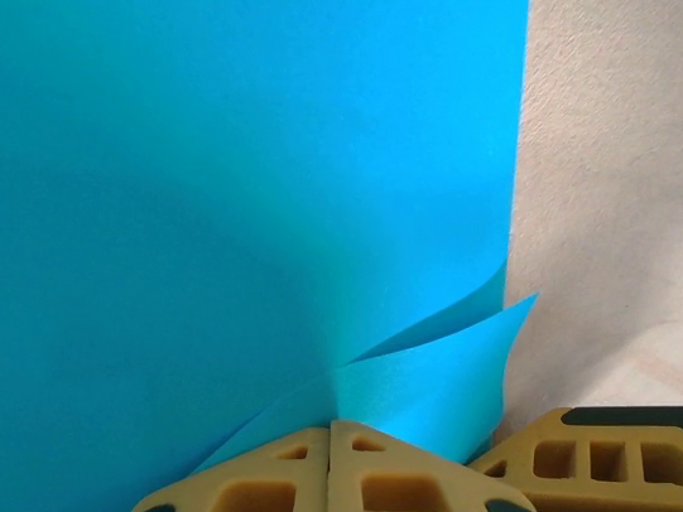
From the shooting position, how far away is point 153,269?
0.200 ft

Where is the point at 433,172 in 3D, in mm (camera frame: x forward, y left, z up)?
(84, -16, 14)

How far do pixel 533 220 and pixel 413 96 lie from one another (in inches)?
1.94

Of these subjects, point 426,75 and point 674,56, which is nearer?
point 426,75

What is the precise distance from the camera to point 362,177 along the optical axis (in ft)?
0.25

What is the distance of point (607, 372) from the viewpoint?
182mm

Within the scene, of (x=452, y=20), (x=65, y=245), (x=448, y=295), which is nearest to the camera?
(x=65, y=245)

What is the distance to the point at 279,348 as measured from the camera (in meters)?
0.08

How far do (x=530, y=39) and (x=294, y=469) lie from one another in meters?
0.08

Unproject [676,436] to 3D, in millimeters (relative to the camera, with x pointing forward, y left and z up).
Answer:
(119, -80, -43)

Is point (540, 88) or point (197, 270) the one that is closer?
point (197, 270)

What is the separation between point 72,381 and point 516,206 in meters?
0.09

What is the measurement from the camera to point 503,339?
122 millimetres

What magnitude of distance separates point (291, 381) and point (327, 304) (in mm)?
15

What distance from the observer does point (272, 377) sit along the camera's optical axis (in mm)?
80

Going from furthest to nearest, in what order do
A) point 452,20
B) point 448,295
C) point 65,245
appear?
point 448,295 → point 452,20 → point 65,245

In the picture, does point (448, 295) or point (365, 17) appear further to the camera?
point (448, 295)

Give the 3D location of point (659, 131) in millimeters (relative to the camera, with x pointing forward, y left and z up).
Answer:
(131, -83, 32)

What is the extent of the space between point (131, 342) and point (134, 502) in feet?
0.09

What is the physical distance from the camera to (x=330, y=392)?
0.09 m

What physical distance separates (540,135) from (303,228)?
0.06 m

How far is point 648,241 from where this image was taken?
0.16 m

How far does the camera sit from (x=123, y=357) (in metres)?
0.06
